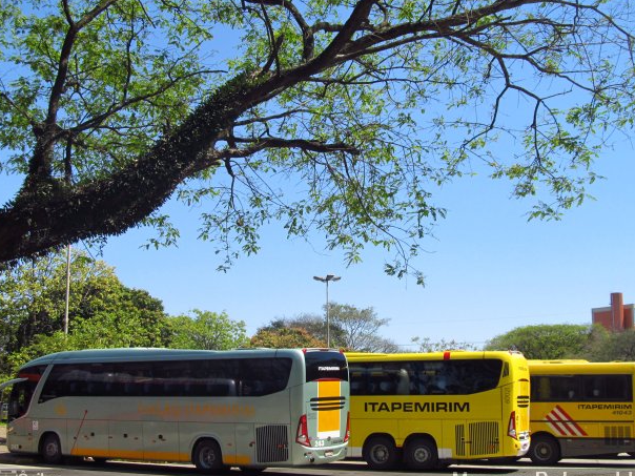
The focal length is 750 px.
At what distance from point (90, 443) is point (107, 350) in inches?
93.9

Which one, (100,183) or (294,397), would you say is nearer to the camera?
(100,183)

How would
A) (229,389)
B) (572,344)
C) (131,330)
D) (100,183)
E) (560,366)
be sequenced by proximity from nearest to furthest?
(100,183)
(229,389)
(560,366)
(131,330)
(572,344)

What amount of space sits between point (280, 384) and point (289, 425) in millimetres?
903

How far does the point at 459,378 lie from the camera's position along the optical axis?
17.7 metres

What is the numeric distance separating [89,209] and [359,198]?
481 cm

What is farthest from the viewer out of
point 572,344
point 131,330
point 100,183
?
point 572,344

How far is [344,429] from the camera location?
17016 millimetres

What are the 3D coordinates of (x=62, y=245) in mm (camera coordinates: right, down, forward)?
(-3481, 101, 10227)

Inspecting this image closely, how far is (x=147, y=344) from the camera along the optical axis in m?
39.1

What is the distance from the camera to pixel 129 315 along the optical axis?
131ft

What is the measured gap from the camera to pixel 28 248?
9854 millimetres

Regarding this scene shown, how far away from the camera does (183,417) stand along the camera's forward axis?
17.2m

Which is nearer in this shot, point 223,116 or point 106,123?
point 223,116

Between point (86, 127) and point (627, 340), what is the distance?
177 feet

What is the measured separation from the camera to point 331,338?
6606 cm

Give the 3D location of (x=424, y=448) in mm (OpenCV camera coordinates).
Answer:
(2564, 5053, 17904)

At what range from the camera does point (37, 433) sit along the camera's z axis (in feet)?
64.8

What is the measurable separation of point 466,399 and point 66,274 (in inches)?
941

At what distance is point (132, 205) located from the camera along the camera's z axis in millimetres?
10381

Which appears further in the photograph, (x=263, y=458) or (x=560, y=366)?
(x=560, y=366)

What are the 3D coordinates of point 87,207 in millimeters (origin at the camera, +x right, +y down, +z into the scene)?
(-3077, -408, 10033)

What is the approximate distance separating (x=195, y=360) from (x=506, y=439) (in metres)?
7.32
